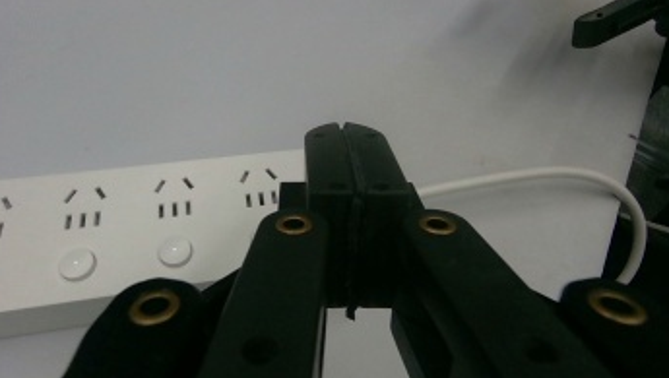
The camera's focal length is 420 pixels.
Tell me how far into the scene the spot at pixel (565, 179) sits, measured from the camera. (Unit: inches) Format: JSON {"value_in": 11.1}
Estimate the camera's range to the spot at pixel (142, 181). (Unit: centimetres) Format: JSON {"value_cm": 20.5}
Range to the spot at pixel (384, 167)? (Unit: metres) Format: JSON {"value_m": 0.097}
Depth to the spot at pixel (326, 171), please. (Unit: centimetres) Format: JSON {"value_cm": 9.5}
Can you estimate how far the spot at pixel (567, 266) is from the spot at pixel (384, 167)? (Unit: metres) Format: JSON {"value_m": 0.197}
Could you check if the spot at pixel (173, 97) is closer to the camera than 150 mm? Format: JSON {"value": false}
